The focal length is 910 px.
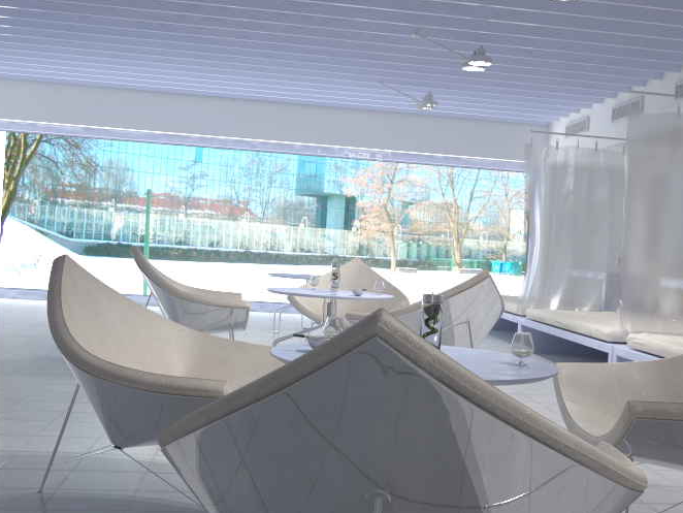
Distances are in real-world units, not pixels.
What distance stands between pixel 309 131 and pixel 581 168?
370 centimetres

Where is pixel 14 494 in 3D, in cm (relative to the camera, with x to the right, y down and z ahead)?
(-102, 74, 292)

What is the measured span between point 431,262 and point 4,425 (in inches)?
361

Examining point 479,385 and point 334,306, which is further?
point 334,306

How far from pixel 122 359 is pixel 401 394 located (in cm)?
187

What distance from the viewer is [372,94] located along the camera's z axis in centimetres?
970

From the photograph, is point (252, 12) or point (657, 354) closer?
point (657, 354)

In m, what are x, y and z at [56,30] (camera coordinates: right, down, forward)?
(-2.34, -1.86, 7.71)

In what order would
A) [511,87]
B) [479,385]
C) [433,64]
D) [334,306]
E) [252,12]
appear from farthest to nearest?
[511,87] → [433,64] → [252,12] → [334,306] → [479,385]

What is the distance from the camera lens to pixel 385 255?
1261 cm

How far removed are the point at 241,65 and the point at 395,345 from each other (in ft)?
26.1

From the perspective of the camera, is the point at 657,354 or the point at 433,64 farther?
the point at 433,64

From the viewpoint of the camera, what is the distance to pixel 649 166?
5.89 m

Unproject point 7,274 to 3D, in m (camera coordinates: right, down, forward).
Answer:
(-4.33, 0.23, 12.20)

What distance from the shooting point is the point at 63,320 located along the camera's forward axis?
2.65m

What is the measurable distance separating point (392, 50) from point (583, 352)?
3.15 m

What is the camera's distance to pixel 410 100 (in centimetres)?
1008

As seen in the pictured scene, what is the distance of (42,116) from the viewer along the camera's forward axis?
1047 centimetres

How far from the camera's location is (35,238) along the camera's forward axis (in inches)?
481

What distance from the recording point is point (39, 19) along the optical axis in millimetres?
7355

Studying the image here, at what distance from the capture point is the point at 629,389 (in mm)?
3195

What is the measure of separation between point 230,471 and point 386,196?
11223 millimetres

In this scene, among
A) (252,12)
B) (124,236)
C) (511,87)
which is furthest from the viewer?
(124,236)
